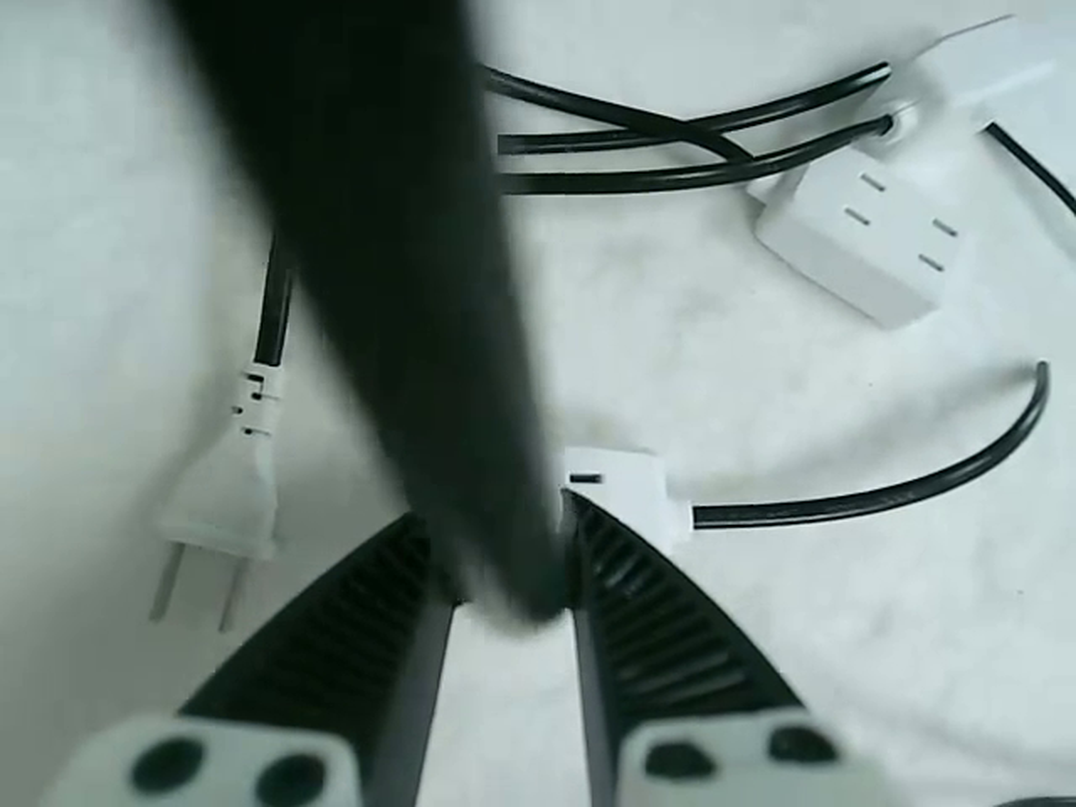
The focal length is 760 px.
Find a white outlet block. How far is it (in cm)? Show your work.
Position in the image: (863, 234)
Edges: (780, 178), (946, 284)
Apparent size = sqrt((946 - 780)^2 + (284 - 178)^2) = 197 px
True size ≈ 4.9 cm
Depth = focal length * true size / apparent size = 760 * 4.9 / 197 = 18.9 cm
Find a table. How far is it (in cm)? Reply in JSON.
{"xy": [101, 202], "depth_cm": 17.8}
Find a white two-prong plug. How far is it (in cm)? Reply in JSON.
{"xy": [221, 500], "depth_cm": 15.8}
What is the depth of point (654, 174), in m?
0.187
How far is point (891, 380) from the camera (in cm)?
20.3
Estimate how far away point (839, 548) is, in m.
0.186
